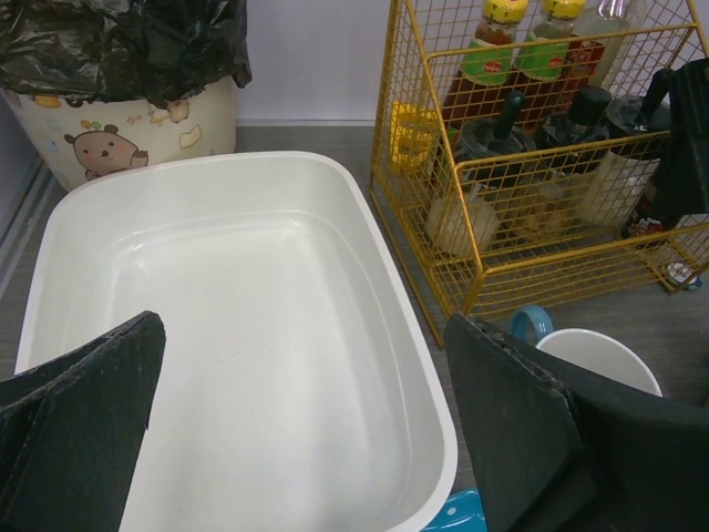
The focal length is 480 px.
In this picture, how far from the camera is point <276, 395>?
[1] 389 millimetres
[2] 1751 millimetres
[3] 825 millimetres
[1]
Looking at this photo, what's the depth of the bag-lined bin @ <129, 140>?
[1] 415 millimetres
[2] 214 millimetres
[3] 57 millimetres
[4] 110 millimetres
[1]
Which is farther out, point <265, 234> or point <132, 116>?
[1] point <132, 116>
[2] point <265, 234>
[2]
What distance is point <23, 196> from the camera at?
[1] 181 millimetres
[2] 318 millimetres
[3] 103 millimetres
[4] 559 millimetres
[4]
Give the depth of point <667, 334> relative to the camera.
[1] 4935 millimetres
[2] 2245 millimetres
[3] 1022 millimetres
[4] 465 millimetres
[4]
the depth at point <434, 268>?
[1] 1837 millimetres
[2] 935 millimetres
[3] 476 millimetres
[4] 3609 millimetres
[3]
